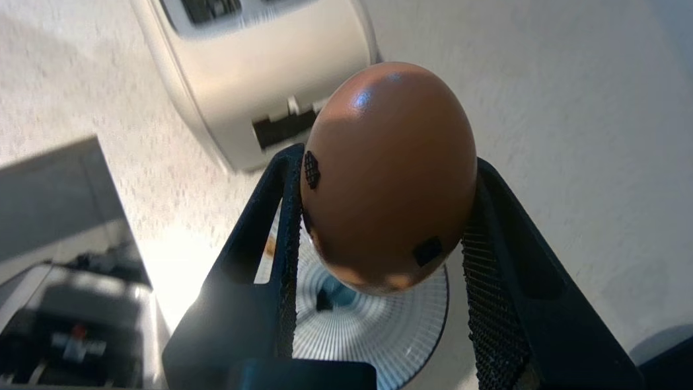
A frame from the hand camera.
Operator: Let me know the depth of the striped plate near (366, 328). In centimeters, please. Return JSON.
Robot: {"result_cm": 38.1}
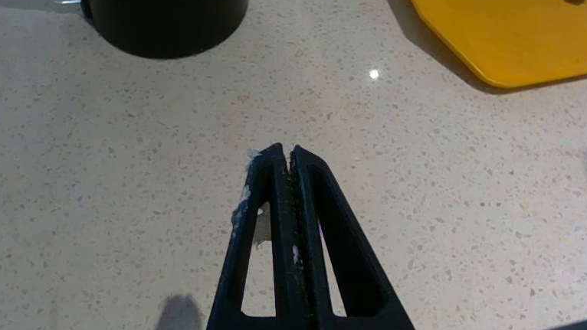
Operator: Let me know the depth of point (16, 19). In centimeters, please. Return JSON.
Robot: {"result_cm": 39.0}
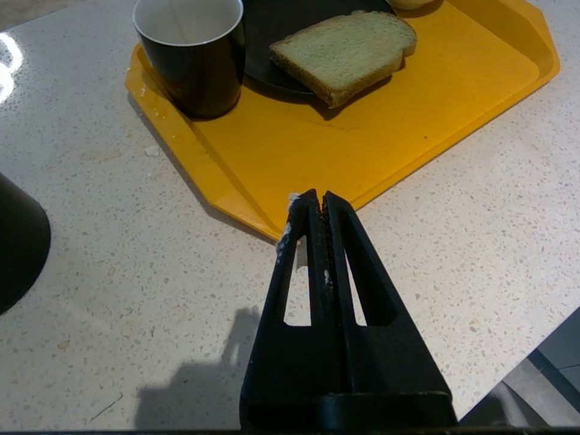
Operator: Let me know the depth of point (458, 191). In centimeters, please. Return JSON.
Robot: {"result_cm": 35.9}
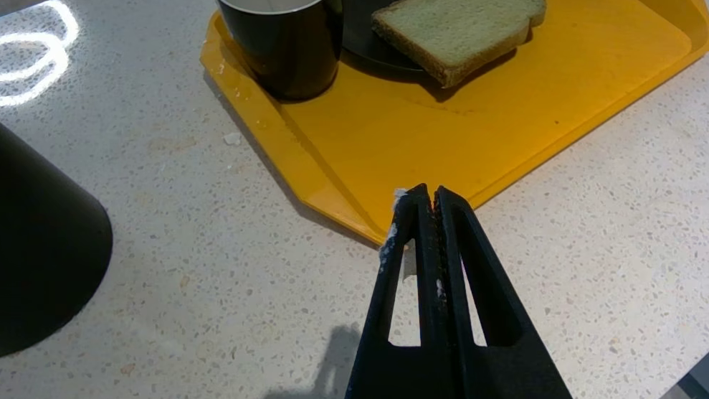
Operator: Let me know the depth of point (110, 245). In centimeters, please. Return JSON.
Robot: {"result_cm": 33.8}
